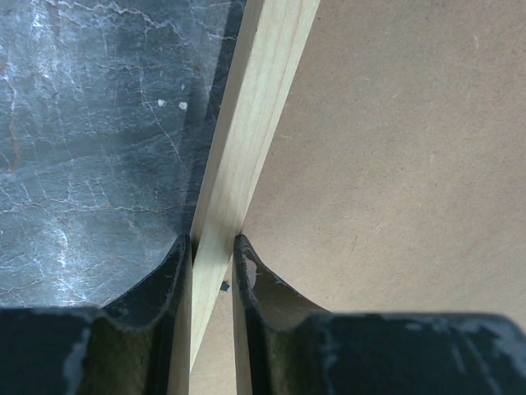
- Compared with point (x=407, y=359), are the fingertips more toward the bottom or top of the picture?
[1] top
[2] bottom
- 1
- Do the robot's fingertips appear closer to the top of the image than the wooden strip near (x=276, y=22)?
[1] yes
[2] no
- 2
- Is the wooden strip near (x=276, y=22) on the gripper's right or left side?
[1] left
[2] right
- 2
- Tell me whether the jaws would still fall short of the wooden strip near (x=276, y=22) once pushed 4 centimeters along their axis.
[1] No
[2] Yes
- 1
